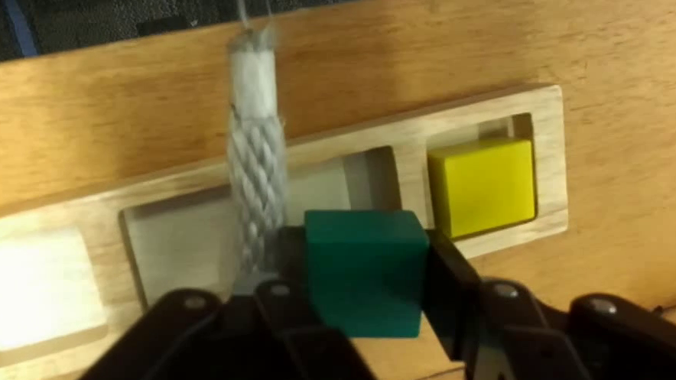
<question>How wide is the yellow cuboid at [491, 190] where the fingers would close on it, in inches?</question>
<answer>1.4 inches or so.</answer>
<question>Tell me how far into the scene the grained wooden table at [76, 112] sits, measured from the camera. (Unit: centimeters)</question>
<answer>About 17.0 centimeters from the camera.</answer>
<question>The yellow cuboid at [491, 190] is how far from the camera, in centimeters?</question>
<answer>Depth: 18.9 centimeters.</answer>
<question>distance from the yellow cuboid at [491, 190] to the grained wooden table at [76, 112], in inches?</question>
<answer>5.4 inches</answer>
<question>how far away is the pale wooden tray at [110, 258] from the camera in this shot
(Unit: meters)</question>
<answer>The depth is 0.173 meters.</answer>
